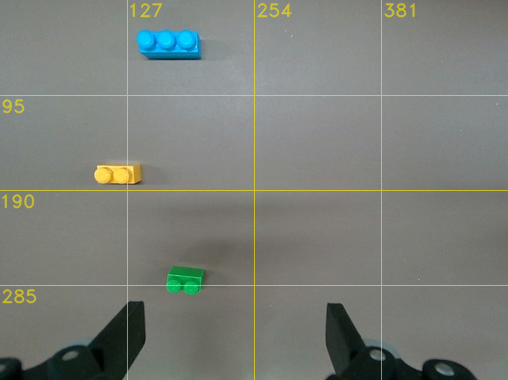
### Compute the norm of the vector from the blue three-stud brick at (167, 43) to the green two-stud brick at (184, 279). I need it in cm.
40.0 cm

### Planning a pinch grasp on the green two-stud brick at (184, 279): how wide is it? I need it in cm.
6.6 cm

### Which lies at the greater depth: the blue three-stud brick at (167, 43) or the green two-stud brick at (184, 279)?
the green two-stud brick

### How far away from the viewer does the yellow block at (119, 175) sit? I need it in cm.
51.5 cm

